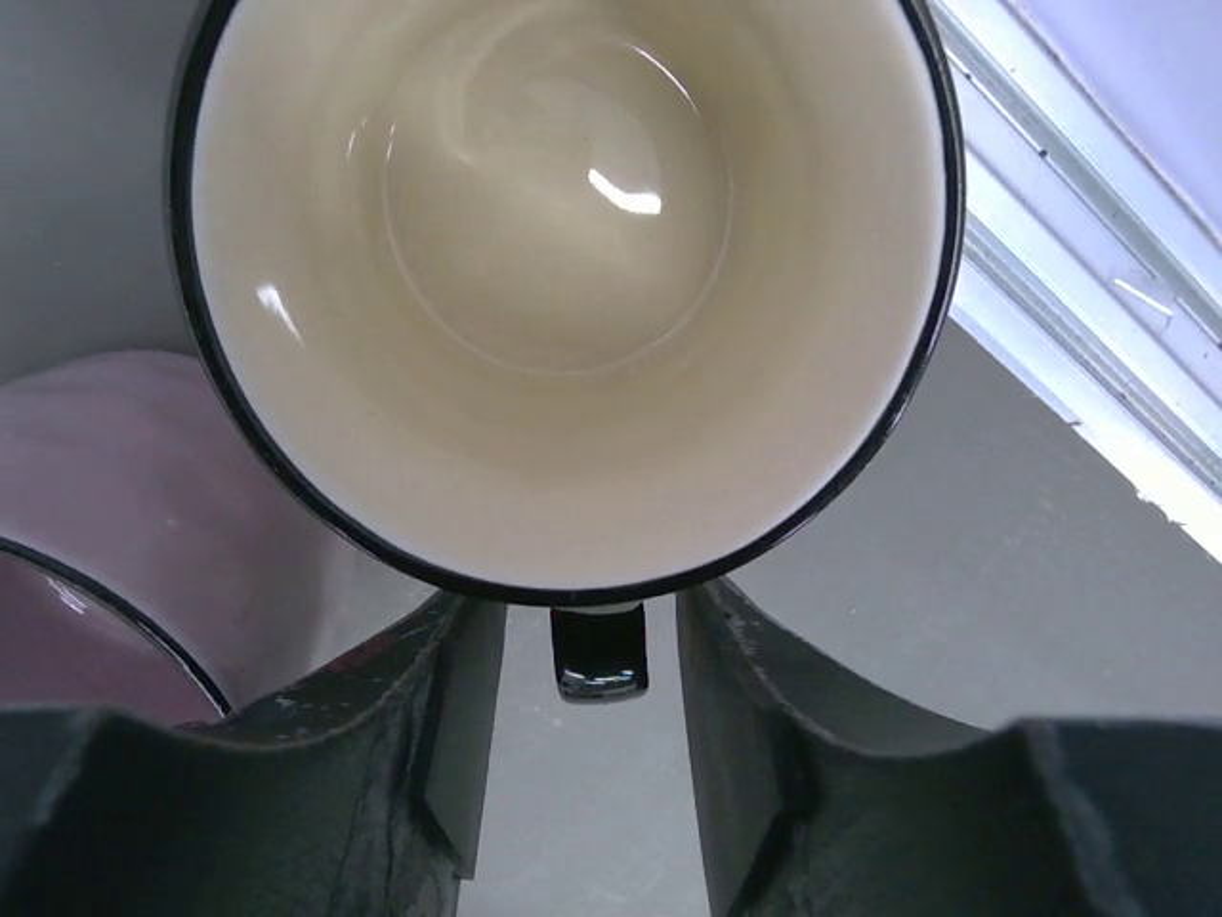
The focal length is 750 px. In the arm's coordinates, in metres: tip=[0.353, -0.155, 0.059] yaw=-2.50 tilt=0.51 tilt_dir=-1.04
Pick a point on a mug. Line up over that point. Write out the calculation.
Mug: pixel (566, 287)
Going straight down, the gripper lands at: (592, 566)
Offset right in the picture ≈ -0.004 m
Offset up in the picture ≈ 0.052 m
Picture right, in the arm's axes = (cos(yaw), sin(yaw)) = (cos(-2.50), sin(-2.50)) = (-0.801, -0.598)
Picture up, in the arm's axes = (-sin(yaw), cos(yaw)) = (0.598, -0.801)
Move = offset right * picture right + offset up * picture up = -0.004 * (-0.801, -0.598) + 0.052 * (0.598, -0.801) = (0.034, -0.039) m
Target = tip + move = (0.353, -0.155) + (0.034, -0.039) = (0.387, -0.194) m
Distance to move = sqrt(0.034^2 + (-0.039)^2) = 0.052 m
Already lined up (within 0.02 m)? 0.052 >= 0.02, so no
